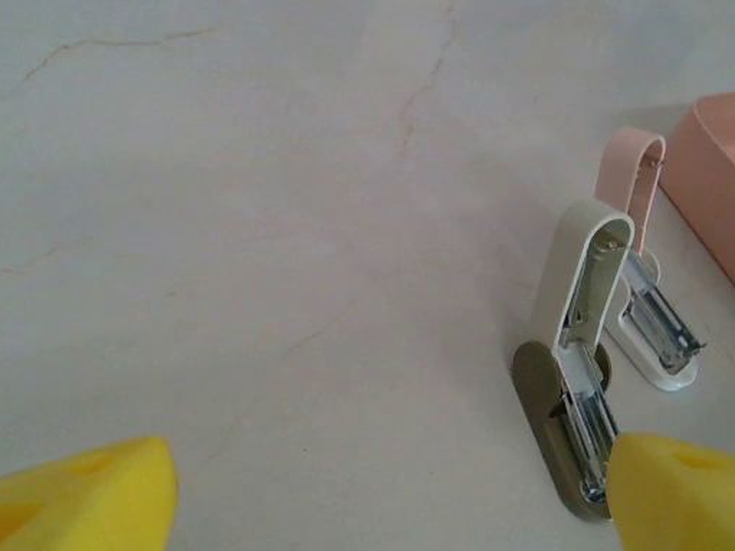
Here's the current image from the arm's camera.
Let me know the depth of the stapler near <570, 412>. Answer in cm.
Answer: ~20.2 cm
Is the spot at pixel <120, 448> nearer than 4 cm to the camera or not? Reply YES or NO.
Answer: NO
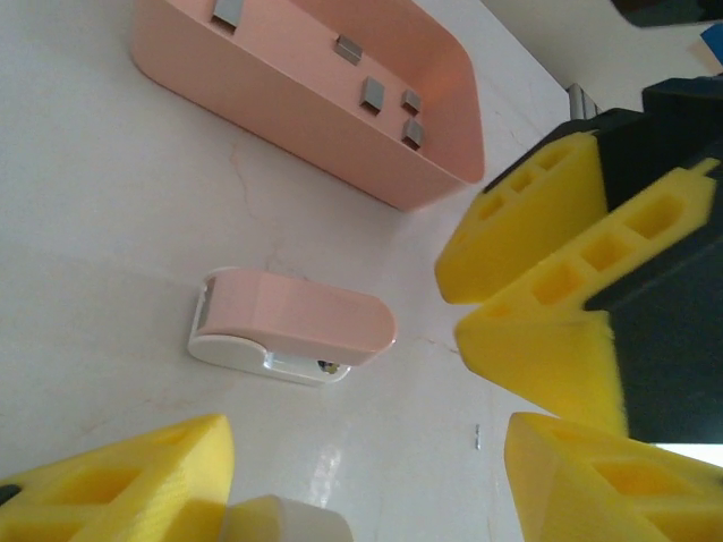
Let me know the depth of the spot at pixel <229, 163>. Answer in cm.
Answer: ~19.8 cm
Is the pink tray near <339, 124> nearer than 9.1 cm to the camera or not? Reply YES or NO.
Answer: NO
